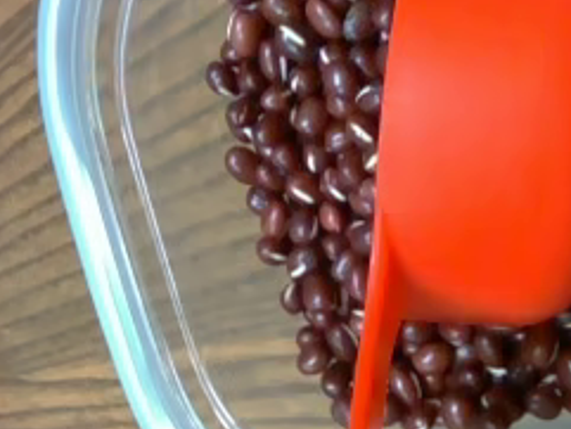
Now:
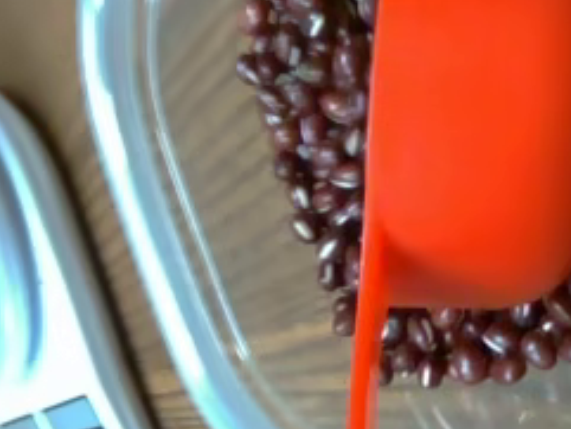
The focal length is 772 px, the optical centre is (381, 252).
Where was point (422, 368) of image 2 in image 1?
[405, 414]
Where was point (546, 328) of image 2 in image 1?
[549, 381]
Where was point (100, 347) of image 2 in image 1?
out of view
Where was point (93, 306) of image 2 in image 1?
out of view
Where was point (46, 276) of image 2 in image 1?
out of view
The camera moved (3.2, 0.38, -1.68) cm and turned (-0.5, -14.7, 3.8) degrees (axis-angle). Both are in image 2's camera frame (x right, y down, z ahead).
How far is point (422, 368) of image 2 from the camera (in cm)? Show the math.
In image 1: (405, 414)
Lens distortion: small
Without the rotation = (405, 414) rotated by (0.5, 14.7, -3.8) degrees = (620, 405)
Disparity in x = 620 - 422 = 198 px
Pixels from centre = 620 - 381 = 239 px
Depth = (focal length × move right - pixels from centre × move ahead) / disparity = (772 × 3.2 - 239 × (-1.68)) / 198 = (2470.4 - (-401.52)) / 198 = 2871.92 / 198 = 14.5 cm
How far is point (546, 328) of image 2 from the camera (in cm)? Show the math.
In image 1: (549, 381)
Lens distortion: small
Without the rotation = (549, 381) rotated by (0.5, 14.7, -3.8) degrees = (783, 367)
Disparity in x = 783 - 546 = 237 px
Pixels from centre = 783 - 381 = 402 px
Depth = (focal length × move right - pixels from centre × move ahead) / disparity = (772 × 3.2 - 402 × (-1.68)) / 237 = (2470.4 - (-675.36)) / 237 = 3145.76 / 237 = 13.3 cm
